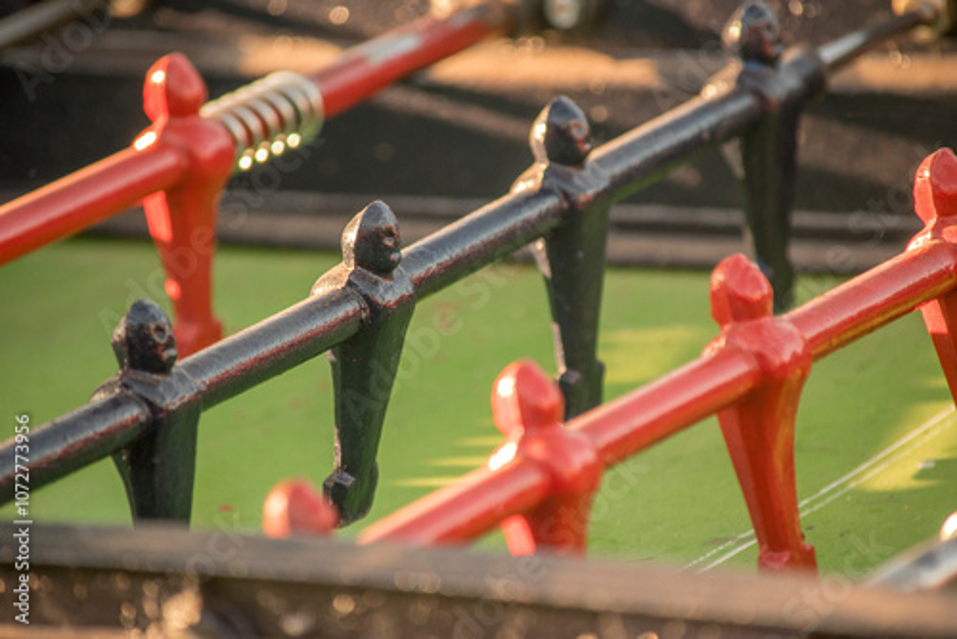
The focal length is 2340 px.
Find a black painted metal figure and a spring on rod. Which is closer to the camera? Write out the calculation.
Black painted metal figure: at (366, 354), depth: about 83.5 cm
Spring on rod: at (268, 115), depth: about 105.6 cm
Depths: 83.5 < 105.6
Closer: black painted metal figure
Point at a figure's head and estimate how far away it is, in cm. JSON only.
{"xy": [146, 339], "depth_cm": 74.4}
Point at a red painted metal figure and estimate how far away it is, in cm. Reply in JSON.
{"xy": [764, 408], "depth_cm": 78.6}
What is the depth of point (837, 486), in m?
0.90
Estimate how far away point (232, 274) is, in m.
1.22
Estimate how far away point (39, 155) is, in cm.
130.3
